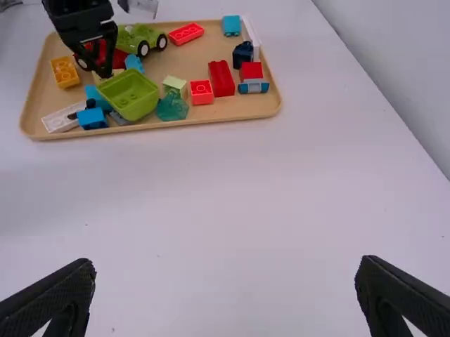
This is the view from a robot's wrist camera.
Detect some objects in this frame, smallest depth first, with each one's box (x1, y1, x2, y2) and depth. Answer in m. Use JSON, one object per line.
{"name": "blue toy brick", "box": [77, 107, 108, 130], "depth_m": 0.360}
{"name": "white toy brick", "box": [41, 101, 86, 133], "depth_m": 0.380}
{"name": "blue toy brick", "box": [84, 85, 112, 112], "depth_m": 0.387}
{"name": "teal plastic block", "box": [156, 91, 189, 121], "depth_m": 0.400}
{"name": "green plastic container", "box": [97, 68, 159, 121], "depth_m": 0.403}
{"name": "light green block", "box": [162, 75, 187, 100], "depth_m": 0.404}
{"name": "red toy brick", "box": [190, 79, 214, 105], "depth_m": 0.412}
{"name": "yellow toy brick", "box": [51, 56, 80, 88], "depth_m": 0.420}
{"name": "blue toy brick", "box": [124, 54, 144, 74], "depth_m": 0.426}
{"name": "red toy brick", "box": [208, 60, 235, 97], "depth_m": 0.429}
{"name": "red toy brick", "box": [239, 62, 264, 81], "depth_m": 0.437}
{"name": "green toy car", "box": [116, 24, 167, 57], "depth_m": 0.443}
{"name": "dark blue toy block", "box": [233, 41, 253, 70], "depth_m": 0.450}
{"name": "white toy brick", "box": [241, 15, 262, 62], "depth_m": 0.474}
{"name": "wooden tray", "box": [20, 20, 282, 140], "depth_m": 0.484}
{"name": "red toy brick", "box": [167, 22, 205, 46], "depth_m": 0.503}
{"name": "blue toy brick", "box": [221, 15, 241, 37], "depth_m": 0.520}

